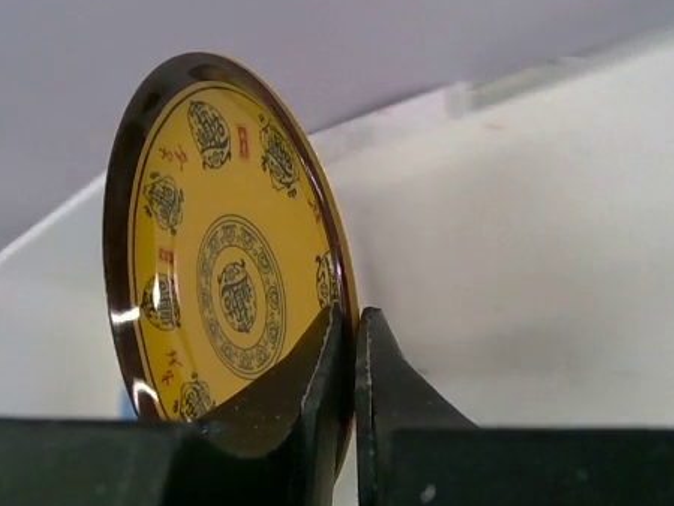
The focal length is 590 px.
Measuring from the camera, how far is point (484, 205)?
1.491 feet

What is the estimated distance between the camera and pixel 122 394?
59.9 cm

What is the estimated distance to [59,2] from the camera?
0.475m

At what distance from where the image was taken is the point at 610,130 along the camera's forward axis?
16.23 inches

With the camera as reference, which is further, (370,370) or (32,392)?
(32,392)

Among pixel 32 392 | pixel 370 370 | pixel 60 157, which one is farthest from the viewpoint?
pixel 60 157

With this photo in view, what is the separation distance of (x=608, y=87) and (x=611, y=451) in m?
0.458

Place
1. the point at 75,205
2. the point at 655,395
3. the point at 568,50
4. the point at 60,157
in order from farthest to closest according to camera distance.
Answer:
the point at 60,157
the point at 75,205
the point at 568,50
the point at 655,395

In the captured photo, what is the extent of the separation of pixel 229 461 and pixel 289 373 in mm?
58

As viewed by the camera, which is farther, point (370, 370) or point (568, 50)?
point (568, 50)

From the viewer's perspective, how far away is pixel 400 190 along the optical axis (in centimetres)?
51.4

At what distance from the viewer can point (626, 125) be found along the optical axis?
406 mm

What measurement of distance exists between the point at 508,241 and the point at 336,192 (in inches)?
7.56

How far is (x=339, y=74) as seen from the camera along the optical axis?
0.526 metres

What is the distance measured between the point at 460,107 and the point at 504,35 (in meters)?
0.073

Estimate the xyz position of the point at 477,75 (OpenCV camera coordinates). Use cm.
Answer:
(12.3, -15.6, 50.7)

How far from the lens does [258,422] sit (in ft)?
0.259

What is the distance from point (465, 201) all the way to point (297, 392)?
1.304 feet

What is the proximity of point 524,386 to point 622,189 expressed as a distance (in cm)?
15.1

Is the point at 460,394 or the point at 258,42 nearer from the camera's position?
the point at 460,394

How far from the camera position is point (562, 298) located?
387mm

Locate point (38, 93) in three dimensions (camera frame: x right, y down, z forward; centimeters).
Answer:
(-28.8, -15.4, 58.4)

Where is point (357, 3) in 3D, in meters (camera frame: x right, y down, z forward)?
(0.016, -0.191, 0.450)
